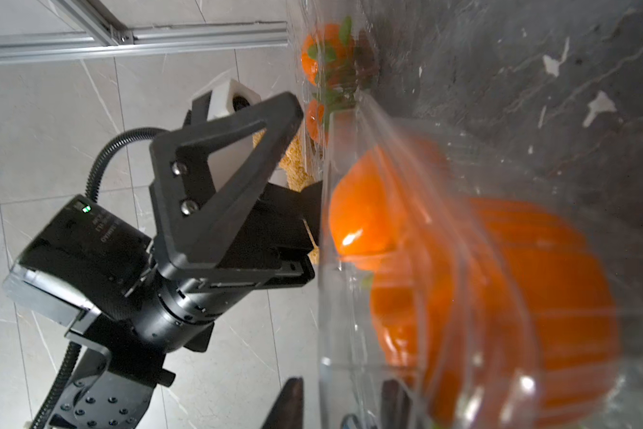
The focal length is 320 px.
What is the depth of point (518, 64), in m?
0.132
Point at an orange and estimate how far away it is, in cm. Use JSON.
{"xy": [325, 42], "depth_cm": 30.9}
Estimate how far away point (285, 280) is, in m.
0.222
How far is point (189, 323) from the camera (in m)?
0.213
